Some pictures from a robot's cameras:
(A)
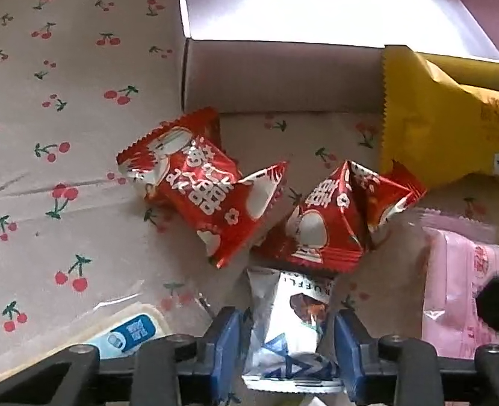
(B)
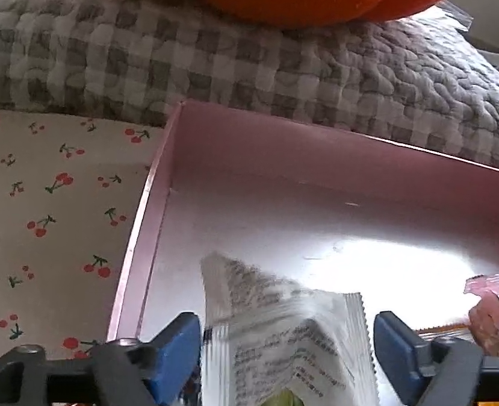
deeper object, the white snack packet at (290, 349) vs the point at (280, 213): the point at (280, 213)
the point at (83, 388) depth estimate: 8.6 cm
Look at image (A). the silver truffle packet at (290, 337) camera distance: 14.3 cm
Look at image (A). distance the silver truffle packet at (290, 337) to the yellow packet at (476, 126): 12.7 cm
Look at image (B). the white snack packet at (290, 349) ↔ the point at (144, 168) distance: 16.6 cm
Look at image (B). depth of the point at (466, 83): 34.6 cm
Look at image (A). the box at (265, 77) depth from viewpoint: 20.3 cm
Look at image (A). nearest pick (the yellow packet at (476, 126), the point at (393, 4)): the yellow packet at (476, 126)
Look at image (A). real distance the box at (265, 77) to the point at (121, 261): 10.4 cm
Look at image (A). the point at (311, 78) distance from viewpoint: 20.8 cm
